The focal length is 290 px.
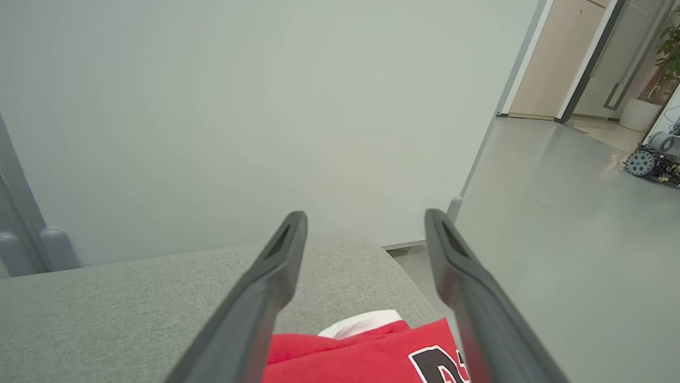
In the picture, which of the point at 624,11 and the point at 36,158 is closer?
the point at 36,158

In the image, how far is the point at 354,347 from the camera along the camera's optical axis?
24.1cm

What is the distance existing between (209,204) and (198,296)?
336mm

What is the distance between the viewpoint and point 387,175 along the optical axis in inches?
29.62

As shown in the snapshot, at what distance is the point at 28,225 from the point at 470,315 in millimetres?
727

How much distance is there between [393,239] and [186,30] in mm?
705

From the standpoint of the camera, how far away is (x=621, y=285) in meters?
1.234

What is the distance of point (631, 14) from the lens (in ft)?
9.935

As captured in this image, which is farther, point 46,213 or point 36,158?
point 46,213

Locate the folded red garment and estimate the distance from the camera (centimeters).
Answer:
(355, 370), 22.3 centimeters

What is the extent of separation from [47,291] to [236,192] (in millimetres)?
355

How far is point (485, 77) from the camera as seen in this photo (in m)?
0.706

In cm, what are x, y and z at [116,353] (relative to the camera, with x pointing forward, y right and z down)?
(24.7, -18.8, 13.6)

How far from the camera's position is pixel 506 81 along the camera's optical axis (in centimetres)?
72.3

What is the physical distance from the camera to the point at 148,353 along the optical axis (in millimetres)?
253

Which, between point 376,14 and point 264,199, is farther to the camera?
point 264,199

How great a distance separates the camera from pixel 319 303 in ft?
1.074

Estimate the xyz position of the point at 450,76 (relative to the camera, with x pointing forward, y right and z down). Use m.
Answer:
(0.669, 0.254, -0.265)
